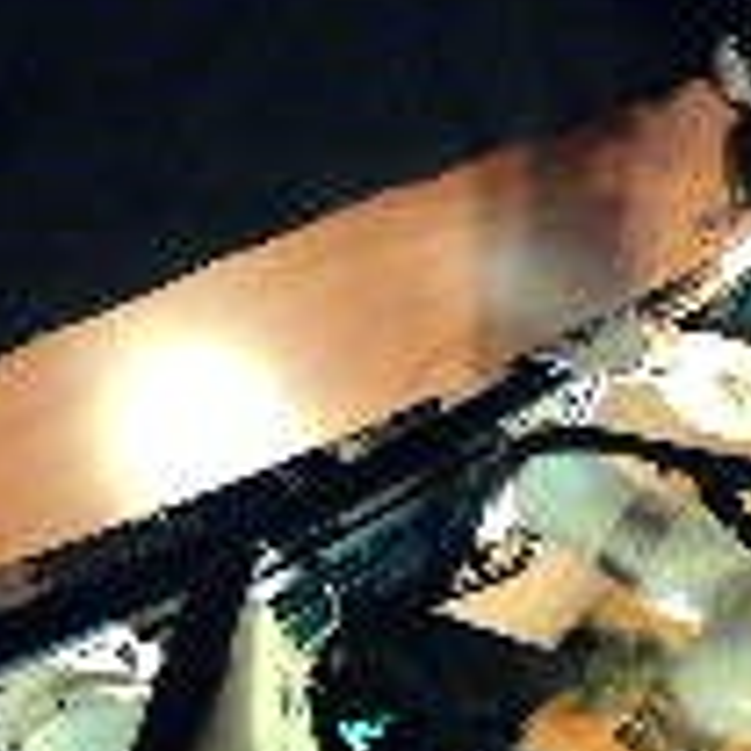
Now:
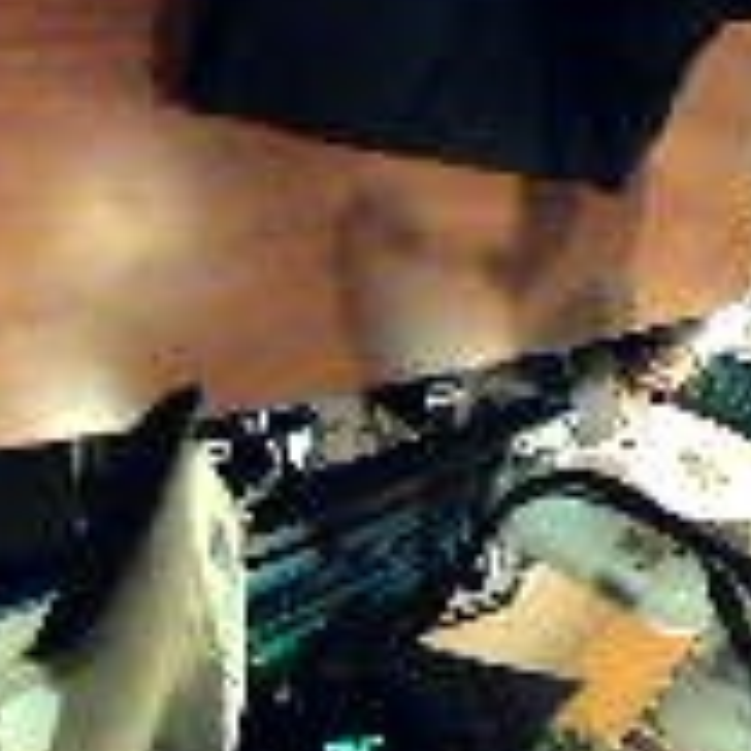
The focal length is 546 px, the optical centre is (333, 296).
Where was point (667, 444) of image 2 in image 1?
[701, 367]
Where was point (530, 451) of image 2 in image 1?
[530, 427]
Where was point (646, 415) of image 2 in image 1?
[674, 342]
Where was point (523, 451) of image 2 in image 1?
[521, 430]
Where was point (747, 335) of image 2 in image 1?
out of view
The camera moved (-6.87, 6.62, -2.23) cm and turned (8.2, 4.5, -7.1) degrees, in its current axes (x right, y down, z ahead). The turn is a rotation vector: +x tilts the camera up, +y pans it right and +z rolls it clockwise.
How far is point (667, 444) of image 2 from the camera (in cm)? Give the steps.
Same point in image 1: (701, 367)
Lens distortion: too large to triangulate
Depth ≈ 112.4 cm
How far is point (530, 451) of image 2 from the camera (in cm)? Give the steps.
Same point in image 1: (530, 427)
Lens distortion: too large to triangulate
Depth ≈ 50.3 cm
